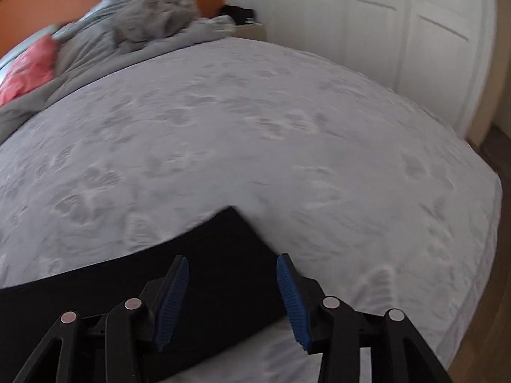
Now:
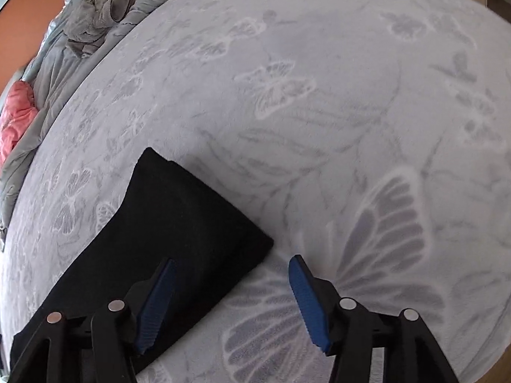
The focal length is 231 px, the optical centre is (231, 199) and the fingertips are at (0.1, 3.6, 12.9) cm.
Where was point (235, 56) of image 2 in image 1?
[292, 145]
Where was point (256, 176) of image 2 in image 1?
[301, 247]
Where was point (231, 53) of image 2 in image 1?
[288, 140]
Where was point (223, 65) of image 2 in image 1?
[281, 149]
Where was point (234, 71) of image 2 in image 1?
[292, 160]
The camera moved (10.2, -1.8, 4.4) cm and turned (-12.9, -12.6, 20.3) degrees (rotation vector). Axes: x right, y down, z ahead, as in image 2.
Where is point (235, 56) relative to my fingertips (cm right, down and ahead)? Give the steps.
In image 1: (292, 145)
Lens distortion: significant, but it mostly cancels in the depth
Without the rotation = (292, 145) rotated by (12.9, 12.6, -20.3) degrees = (321, 48)
Parallax in x = 321 - 235 = 86 px
Pixels from centre = 321 - 231 = 90 px
Depth = (focal length * move right - pixels from centre * move ahead) / parallax = (231 * 10.2 - 90 * 4.4) / 86 = (2356.2 - 396) / 86 = 1960.2 / 86 = 22.8 cm
Right of the camera ≈ 0.5 cm
Down from the camera ≈ -16.5 cm
Offset = (right, down, depth) - fingertips = (0.5, -16.5, 22.8) - (0.1, 3.6, 12.9) = (0.4, -20.1, 9.9) cm
Between the fingers? no
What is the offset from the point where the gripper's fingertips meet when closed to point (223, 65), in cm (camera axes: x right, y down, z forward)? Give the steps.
In image 1: (281, 149)
Lens distortion: significant, but it mostly cancels in the depth
Without the rotation = (281, 149) rotated by (12.9, 12.6, -20.3) degrees = (309, 59)
Parallax in x = 309 - 223 = 86 px
Pixels from centre = 309 - 231 = 78 px
Depth = (focal length * move right - pixels from centre * move ahead) / parallax = (231 * 10.2 - 78 * 4.4) / 86 = (2356.2 - 343.2) / 86 = 2013 / 86 = 23.4 cm
Right of the camera ≈ -1.0 cm
Down from the camera ≈ -15.4 cm
Offset = (right, down, depth) - fingertips = (-1.0, -15.4, 23.4) - (0.1, 3.6, 12.9) = (-1.1, -19.0, 10.5) cm
Between the fingers? no
